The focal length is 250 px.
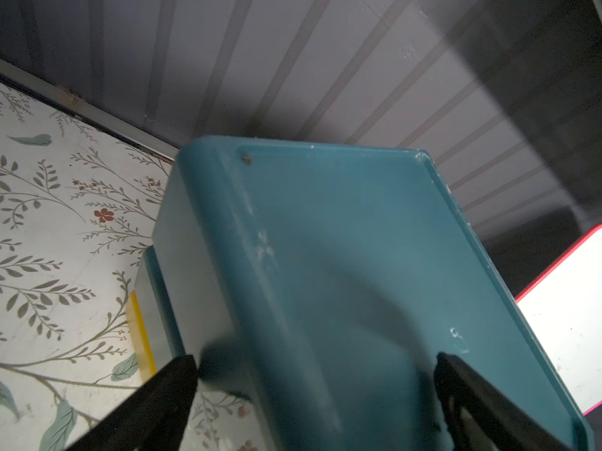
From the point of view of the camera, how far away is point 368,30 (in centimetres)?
23.2

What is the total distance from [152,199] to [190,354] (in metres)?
0.237

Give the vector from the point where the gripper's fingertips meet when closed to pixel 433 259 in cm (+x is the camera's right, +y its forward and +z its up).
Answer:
(6.7, 3.8, 3.3)

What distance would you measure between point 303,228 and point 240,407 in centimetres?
5.4

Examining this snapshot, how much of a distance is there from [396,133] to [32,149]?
381 millimetres

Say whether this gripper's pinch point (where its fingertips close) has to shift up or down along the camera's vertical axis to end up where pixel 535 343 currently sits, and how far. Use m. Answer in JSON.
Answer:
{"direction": "down", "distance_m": 0.020}

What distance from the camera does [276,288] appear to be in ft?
0.238

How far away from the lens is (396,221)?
0.129m

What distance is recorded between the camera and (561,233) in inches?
15.74

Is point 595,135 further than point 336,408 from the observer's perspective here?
Yes

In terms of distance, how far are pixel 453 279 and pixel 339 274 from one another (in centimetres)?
8.6

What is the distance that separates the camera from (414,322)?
0.100 meters

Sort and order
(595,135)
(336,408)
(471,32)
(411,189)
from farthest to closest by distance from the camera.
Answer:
1. (595,135)
2. (471,32)
3. (411,189)
4. (336,408)

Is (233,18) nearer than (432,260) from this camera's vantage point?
No

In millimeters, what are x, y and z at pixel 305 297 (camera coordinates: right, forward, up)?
(2, 77, -21)

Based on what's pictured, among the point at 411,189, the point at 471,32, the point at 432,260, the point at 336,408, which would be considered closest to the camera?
the point at 336,408

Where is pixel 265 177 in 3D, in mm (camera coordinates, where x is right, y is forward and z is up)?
(-13, 91, 16)

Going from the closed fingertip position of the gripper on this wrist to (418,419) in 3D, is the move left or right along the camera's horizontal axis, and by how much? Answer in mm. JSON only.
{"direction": "right", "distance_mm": 33}

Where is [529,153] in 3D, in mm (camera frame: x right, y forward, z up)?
(292, 307, 85)

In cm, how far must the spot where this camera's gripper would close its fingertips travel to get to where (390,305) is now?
3.7

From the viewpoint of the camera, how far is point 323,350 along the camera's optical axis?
0.237 ft

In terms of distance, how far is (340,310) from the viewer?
0.269ft

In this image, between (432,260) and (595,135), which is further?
(595,135)

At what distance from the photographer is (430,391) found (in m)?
0.087

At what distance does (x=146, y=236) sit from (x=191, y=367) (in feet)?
0.711

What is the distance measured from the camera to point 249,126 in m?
0.323

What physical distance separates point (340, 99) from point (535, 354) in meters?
0.269
